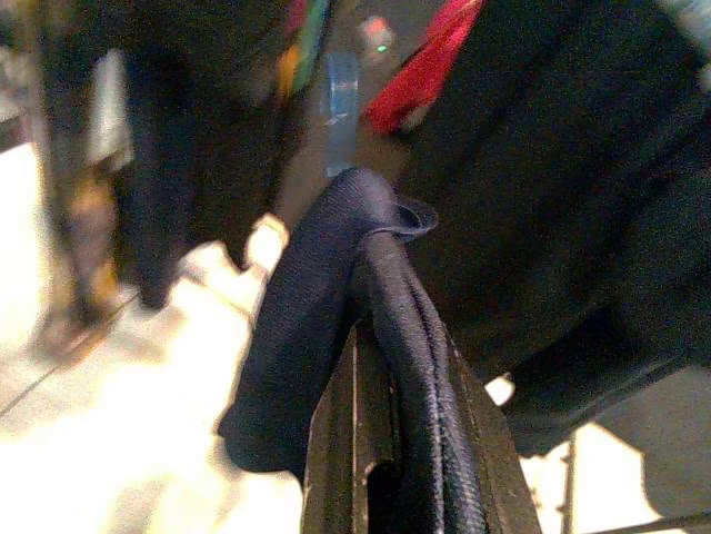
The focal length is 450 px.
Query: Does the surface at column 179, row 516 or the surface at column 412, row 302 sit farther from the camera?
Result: The surface at column 179, row 516
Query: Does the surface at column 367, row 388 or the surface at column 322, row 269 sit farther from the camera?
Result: The surface at column 322, row 269
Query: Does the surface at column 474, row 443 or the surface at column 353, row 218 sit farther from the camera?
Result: The surface at column 353, row 218
